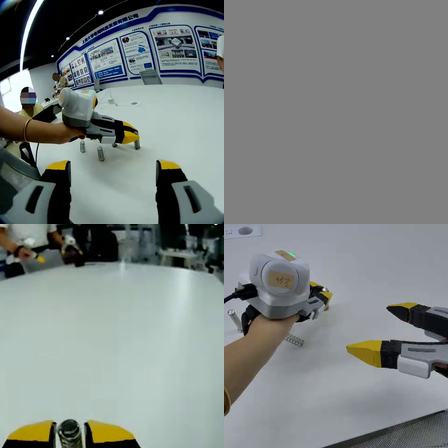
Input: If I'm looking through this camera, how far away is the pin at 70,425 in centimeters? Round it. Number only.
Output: 11
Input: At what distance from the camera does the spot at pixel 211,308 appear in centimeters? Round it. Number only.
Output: 51
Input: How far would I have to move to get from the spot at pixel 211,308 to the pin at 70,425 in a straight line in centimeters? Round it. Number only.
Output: 53
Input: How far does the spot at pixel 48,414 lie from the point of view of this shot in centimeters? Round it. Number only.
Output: 18
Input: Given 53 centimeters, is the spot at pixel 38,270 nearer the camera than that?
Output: no
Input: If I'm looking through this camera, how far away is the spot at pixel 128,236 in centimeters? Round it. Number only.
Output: 188
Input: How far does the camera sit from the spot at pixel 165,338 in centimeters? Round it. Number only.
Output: 34
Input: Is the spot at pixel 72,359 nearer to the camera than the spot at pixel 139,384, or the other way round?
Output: spot at pixel 139,384
